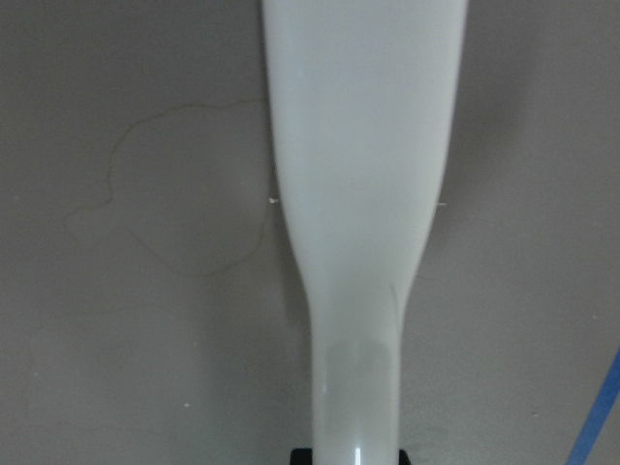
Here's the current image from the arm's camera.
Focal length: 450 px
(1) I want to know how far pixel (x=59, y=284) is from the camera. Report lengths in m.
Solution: The depth is 0.189 metres.
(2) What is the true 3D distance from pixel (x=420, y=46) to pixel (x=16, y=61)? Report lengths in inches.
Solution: Approximately 5.3 inches.
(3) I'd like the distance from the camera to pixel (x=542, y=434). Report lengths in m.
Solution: Approximately 0.231 metres.
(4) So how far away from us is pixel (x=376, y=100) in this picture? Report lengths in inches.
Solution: About 5.5 inches from the camera.
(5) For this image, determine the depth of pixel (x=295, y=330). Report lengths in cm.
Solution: Estimated at 20.1 centimetres.
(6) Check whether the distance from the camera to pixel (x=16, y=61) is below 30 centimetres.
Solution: yes
